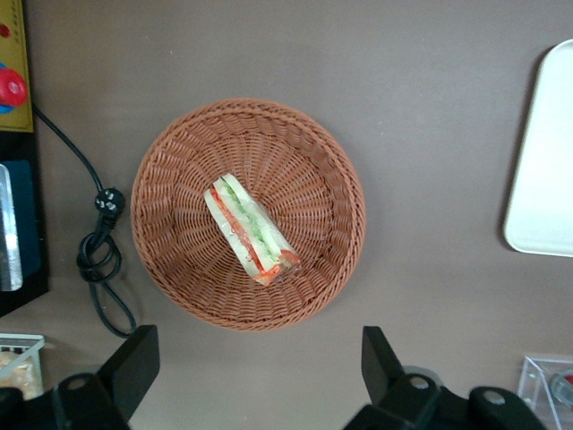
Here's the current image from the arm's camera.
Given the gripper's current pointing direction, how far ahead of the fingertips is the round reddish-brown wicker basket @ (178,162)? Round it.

Around 31 centimetres forward.

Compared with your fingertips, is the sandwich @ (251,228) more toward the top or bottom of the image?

The sandwich @ (251,228) is nearer the top of the image than the fingertips.

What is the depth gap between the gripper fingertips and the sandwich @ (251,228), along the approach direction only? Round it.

I'd say 23 centimetres.

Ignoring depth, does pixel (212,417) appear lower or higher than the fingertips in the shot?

Pixel (212,417) is lower in the shot.

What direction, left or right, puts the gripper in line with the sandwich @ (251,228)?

Left, judging by the image.

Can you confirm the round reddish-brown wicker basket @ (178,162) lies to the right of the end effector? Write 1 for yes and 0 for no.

0

